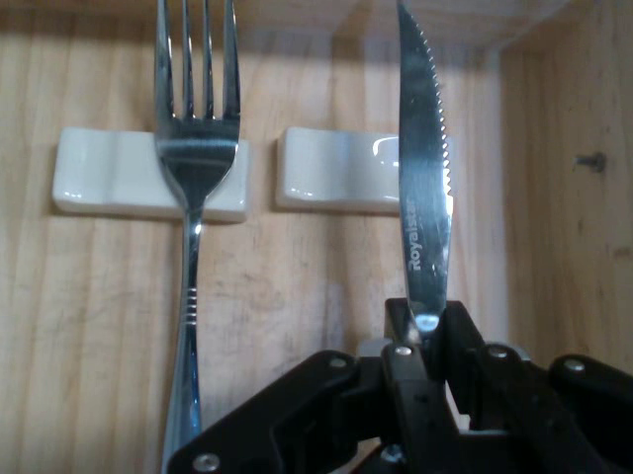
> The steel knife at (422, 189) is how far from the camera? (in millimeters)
Roughly 180 millimeters
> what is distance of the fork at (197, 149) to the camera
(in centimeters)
Roughly 23.7 centimeters
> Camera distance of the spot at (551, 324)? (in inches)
Roughly 10.4 inches
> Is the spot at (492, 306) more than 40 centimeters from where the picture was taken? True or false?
False
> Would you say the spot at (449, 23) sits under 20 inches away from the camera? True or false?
True
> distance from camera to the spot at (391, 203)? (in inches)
Roughly 10.1 inches
